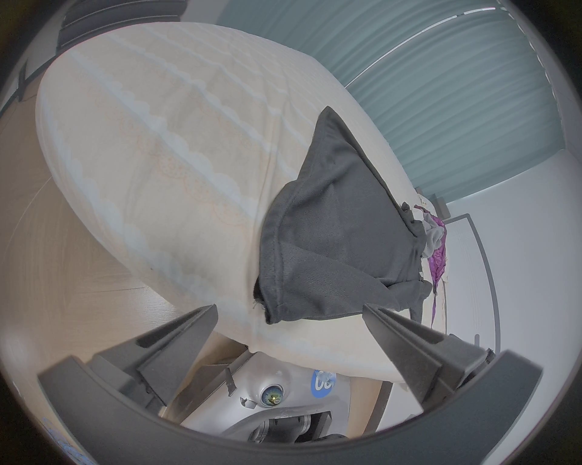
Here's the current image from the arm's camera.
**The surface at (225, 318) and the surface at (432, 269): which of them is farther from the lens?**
The surface at (432, 269)

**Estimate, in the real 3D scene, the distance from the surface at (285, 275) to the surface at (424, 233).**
66.7 cm

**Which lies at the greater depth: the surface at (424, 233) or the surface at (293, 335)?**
The surface at (424, 233)

